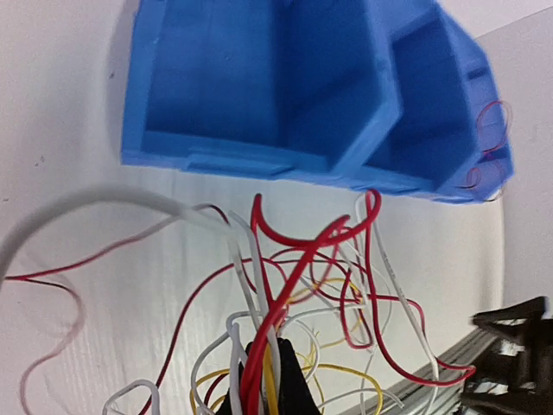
Input: How far is the spot at pixel (x=88, y=250) from where the picture was taken?
Output: 0.179 meters
Input: hey which is further back, the spot at pixel (x=267, y=340) or the spot at pixel (x=170, y=81)
Output: The spot at pixel (x=170, y=81)
Input: From where this photo was taken, how far away is the spot at pixel (x=492, y=12)?
Output: 0.471 meters
